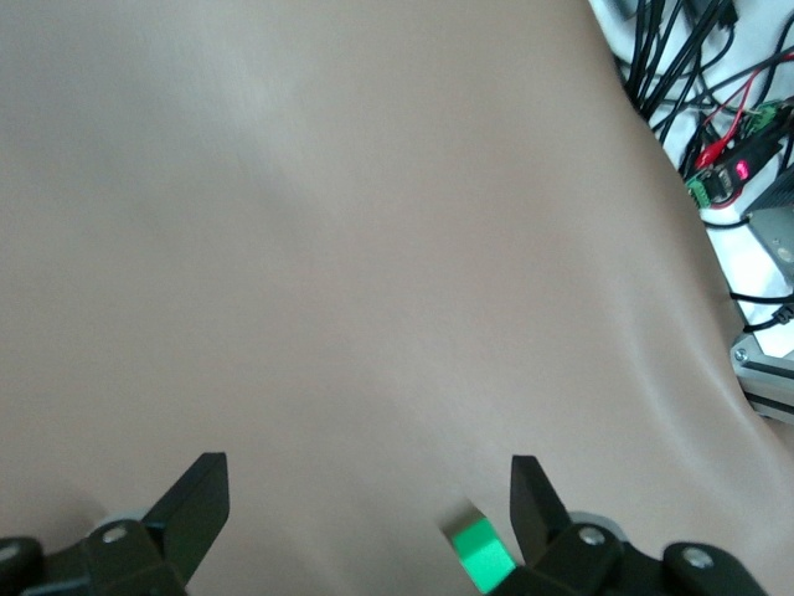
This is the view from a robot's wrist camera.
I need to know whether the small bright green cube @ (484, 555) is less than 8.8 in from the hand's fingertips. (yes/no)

No

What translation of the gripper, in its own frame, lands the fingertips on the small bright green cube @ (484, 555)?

Right: 3.1 in, then down: 6.5 in, then forward: 8.5 in

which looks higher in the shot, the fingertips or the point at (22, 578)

The fingertips

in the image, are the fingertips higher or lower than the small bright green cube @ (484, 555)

Higher

